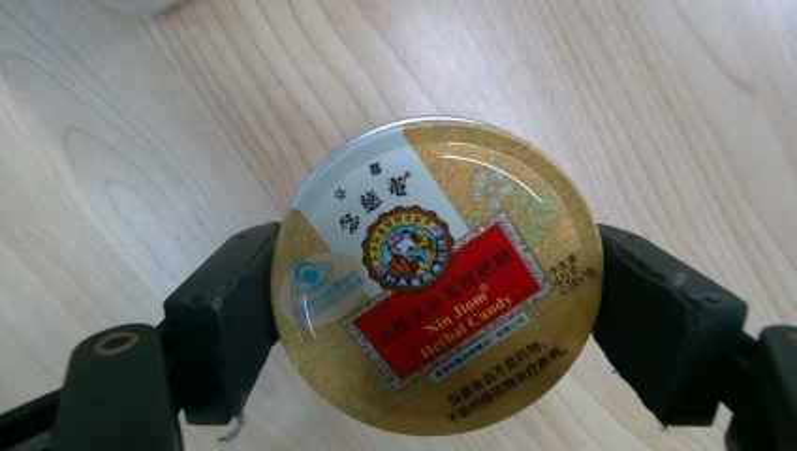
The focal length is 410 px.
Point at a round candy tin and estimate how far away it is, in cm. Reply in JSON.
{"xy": [437, 273], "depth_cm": 7.8}
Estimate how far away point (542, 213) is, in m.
0.077
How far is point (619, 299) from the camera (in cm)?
8.1
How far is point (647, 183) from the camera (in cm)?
16.3
